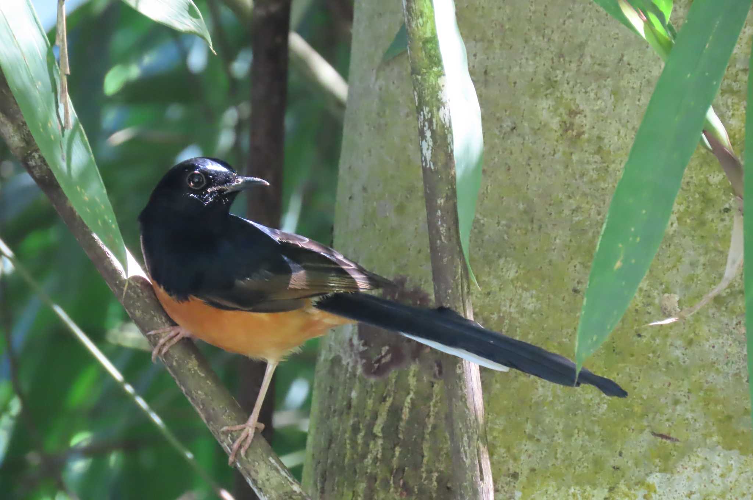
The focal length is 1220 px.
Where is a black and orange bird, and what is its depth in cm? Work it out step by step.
Position in the image: (289, 290)
Opposite edges: (142, 237), (624, 395)
Size in the image = sqrt((624 - 142)^2 + (395 - 237)^2) = 507 px
Real size ≈ 20.5 cm
Depth = focal length * real size / size in the image = 1220 * 20.5 / 507 = 49.3 cm
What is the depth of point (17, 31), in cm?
34.7
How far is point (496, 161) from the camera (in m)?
0.448
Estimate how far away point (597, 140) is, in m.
0.438
